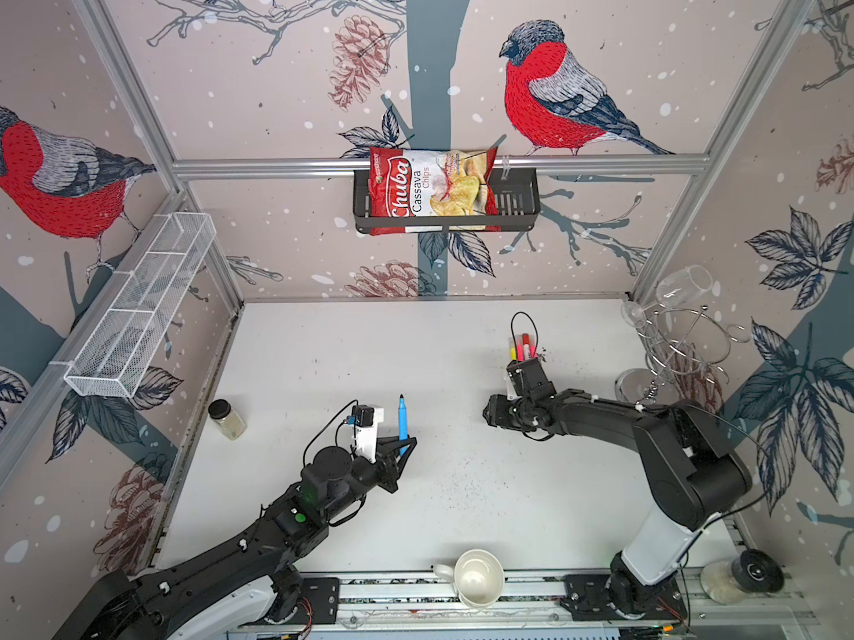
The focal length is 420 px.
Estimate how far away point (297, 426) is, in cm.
97.3
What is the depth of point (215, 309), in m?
1.18
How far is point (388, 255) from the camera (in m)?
1.17
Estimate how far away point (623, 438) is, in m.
0.55
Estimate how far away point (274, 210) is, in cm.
106.2
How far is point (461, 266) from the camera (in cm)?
120.6
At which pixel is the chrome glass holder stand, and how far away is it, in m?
(687, 346), 1.032 m
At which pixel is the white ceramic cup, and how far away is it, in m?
(477, 573), 0.768 m
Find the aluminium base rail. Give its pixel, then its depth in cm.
(351, 618), 72.8 cm
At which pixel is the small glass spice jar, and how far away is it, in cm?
(223, 414), 88.4 cm
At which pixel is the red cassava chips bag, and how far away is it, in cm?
(410, 190), 89.9 cm
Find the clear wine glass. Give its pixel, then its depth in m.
(696, 279), 0.822 m
